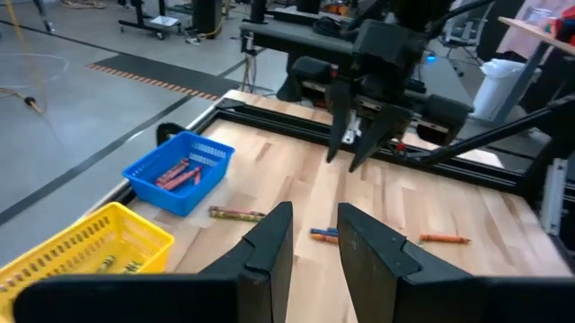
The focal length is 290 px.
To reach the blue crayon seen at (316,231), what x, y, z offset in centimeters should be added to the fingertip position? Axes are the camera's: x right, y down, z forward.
3.2, 8.8, 35.2

